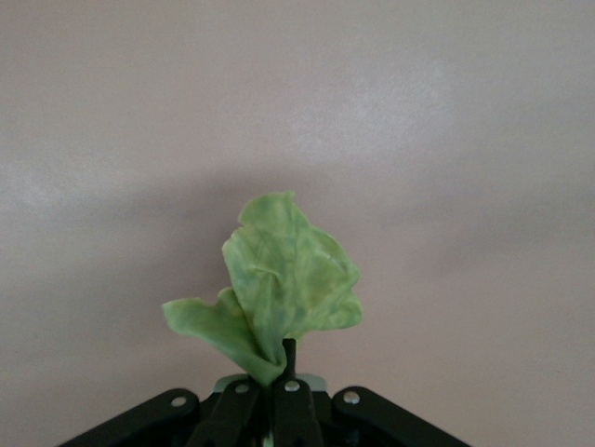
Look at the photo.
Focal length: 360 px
is there a leaf here
(yes/no) -> yes
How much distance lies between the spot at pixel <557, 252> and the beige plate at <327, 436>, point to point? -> beige plate not visible
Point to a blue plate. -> can't see any blue plate
How far is the spot at pixel <94, 133> from where the picture was taken? -> ~31.3 cm
How far from the camera would you say the spot at pixel <354, 222> is? -> ~32.7 cm
